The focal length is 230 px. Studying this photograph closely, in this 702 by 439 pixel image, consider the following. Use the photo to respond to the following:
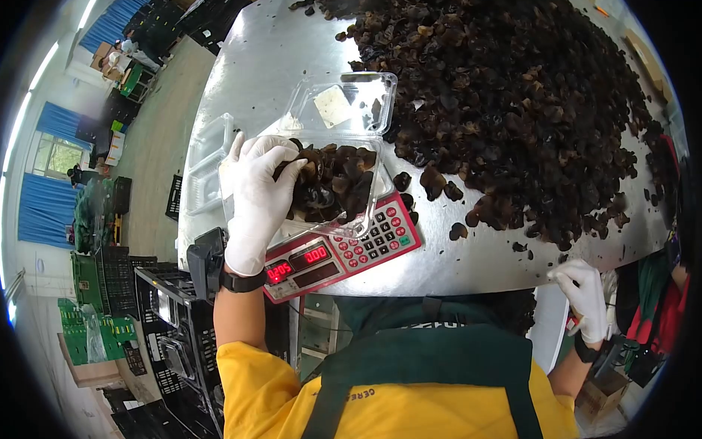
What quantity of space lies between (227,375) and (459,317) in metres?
0.351

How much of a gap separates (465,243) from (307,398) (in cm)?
34.0

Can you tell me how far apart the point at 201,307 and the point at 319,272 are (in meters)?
0.276

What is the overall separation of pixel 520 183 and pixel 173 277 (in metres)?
0.892

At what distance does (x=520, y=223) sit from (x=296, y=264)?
404 millimetres

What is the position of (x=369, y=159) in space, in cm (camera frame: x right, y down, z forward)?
(2.5, -7.9, 29.5)

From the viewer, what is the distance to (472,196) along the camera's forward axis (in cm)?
37.0

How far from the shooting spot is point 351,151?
29.3 cm

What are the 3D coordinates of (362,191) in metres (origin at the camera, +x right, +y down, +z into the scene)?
(0.014, -0.033, 0.270)

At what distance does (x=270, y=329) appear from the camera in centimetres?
64.8

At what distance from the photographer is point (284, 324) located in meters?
0.701

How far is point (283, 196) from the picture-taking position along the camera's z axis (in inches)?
9.71

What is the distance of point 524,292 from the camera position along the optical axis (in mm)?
943

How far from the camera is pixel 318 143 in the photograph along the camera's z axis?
341 mm

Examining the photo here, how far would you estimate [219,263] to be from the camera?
24.5 cm

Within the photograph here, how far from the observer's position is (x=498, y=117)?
1.054 feet

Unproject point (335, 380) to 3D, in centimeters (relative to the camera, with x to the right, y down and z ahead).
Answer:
(-1.5, 17.3, 20.2)
